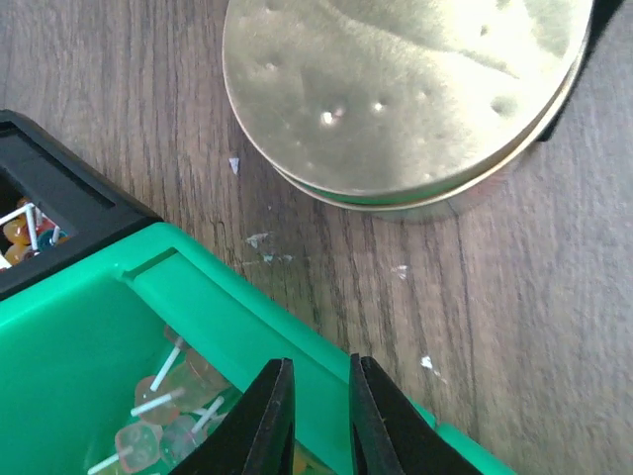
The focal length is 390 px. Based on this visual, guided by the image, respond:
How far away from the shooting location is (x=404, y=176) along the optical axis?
0.082 meters

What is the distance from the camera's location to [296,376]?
4.42 inches

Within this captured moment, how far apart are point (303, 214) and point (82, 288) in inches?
3.30

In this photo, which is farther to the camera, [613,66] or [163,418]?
[163,418]

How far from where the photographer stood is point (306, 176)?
0.091 m

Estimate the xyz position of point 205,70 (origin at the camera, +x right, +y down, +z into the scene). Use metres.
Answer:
(-0.056, -0.083, 0.188)

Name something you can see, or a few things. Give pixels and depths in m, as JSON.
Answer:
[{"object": "green bin", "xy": [99, 327], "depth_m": 0.139}, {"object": "gold lid", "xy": [396, 89], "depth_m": 0.084}]

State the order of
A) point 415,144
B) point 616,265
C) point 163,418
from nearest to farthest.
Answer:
1. point 415,144
2. point 616,265
3. point 163,418

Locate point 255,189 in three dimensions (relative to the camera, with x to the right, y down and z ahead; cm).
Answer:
(-2.9, -2.3, 17.2)

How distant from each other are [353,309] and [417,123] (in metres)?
0.086

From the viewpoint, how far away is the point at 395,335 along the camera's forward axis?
14.4 cm

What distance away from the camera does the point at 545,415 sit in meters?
0.124

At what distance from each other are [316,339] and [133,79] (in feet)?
0.576

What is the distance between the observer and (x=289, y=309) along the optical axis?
0.161 meters

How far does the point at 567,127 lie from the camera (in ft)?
0.424

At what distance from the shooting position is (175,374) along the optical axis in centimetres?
16.3

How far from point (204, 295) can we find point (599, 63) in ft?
0.501
